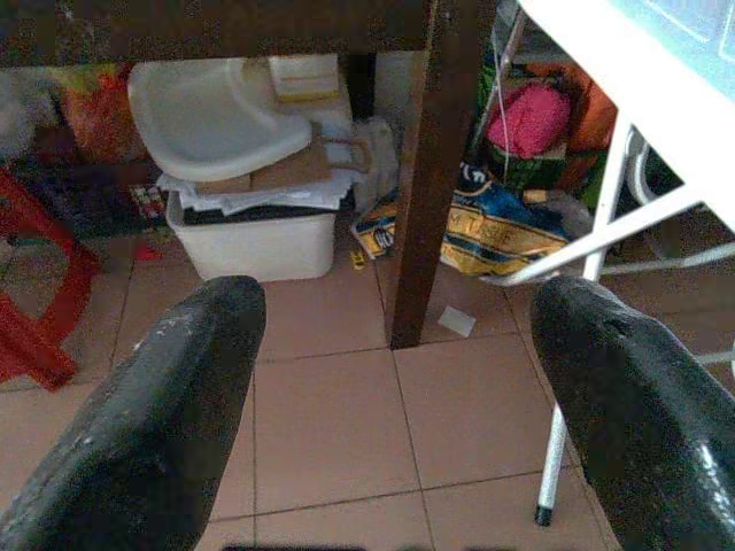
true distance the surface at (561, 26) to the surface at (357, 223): 69.9 cm
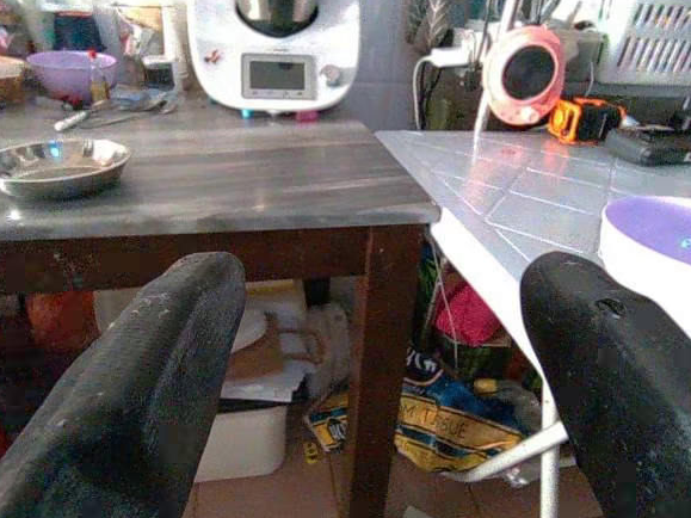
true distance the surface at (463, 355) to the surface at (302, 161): 62.7 cm
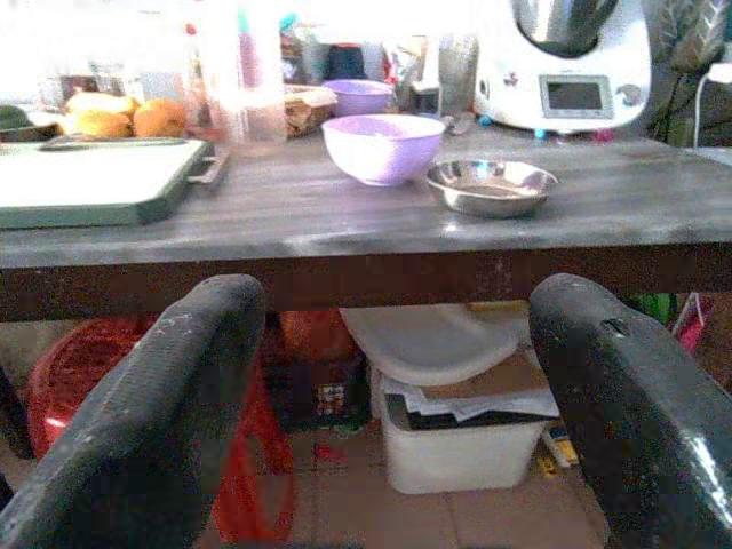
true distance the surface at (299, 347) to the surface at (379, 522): 39.7 cm
